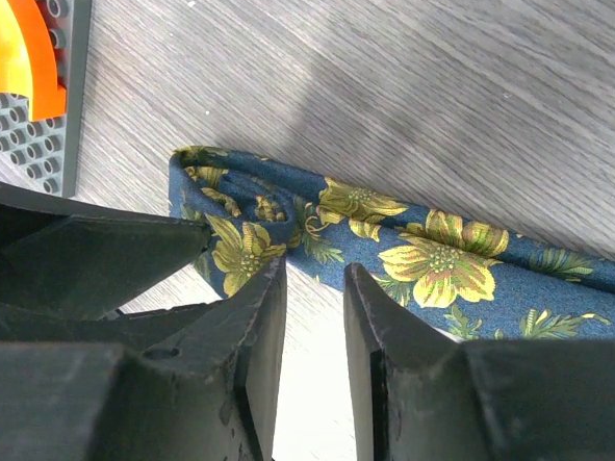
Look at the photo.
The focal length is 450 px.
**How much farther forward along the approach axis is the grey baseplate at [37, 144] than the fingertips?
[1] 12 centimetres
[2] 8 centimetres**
1

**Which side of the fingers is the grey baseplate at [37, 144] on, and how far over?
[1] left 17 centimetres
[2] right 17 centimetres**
1

